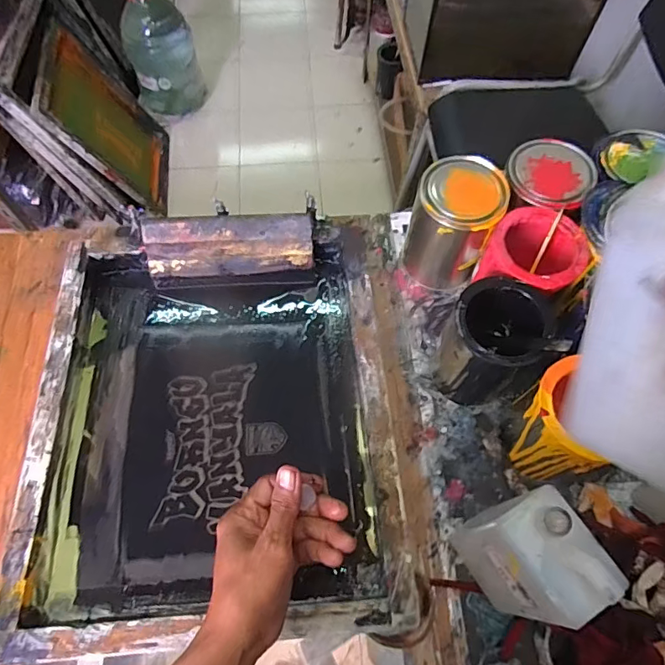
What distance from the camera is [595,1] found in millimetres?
1067

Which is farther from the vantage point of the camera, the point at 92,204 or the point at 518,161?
the point at 92,204

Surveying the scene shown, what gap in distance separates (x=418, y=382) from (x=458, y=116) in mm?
643

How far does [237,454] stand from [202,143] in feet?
5.365

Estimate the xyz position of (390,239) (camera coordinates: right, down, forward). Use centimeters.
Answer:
(8.7, -13.8, 73.3)

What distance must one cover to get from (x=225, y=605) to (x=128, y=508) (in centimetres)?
25.3

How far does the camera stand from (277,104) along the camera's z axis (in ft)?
6.192

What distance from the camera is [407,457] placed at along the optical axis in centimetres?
59.2

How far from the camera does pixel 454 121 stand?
39.82 inches

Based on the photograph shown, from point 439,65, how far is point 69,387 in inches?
42.05

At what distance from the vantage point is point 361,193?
1.755m

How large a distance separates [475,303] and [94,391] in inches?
18.50

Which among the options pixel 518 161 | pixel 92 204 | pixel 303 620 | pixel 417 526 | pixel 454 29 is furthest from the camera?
pixel 92 204

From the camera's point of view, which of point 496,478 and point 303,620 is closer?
point 303,620

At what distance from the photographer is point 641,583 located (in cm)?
48.7

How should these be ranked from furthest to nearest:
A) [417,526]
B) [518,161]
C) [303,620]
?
[518,161]
[417,526]
[303,620]

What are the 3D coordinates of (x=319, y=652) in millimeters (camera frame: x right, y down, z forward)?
(-14, 346, 502)

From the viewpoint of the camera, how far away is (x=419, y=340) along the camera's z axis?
0.662 metres

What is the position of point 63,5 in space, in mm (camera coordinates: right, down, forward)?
(-796, -963, 1476)

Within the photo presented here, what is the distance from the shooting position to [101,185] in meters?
1.493

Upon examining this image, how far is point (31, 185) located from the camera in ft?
4.984

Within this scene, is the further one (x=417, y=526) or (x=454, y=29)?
(x=454, y=29)

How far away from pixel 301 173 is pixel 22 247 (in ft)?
3.942
